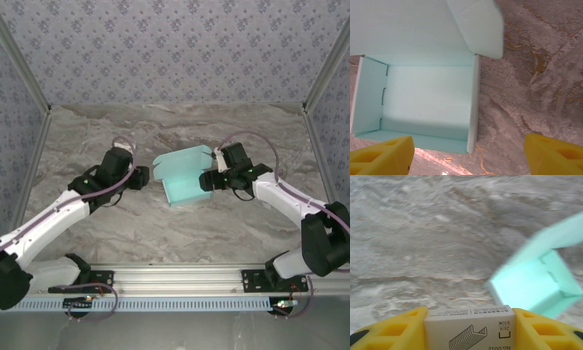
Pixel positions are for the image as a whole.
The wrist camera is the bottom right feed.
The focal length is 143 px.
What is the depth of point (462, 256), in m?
0.29
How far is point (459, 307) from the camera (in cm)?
26.1
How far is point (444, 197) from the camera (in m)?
0.34
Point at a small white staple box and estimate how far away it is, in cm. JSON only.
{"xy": [470, 333], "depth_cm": 8.0}
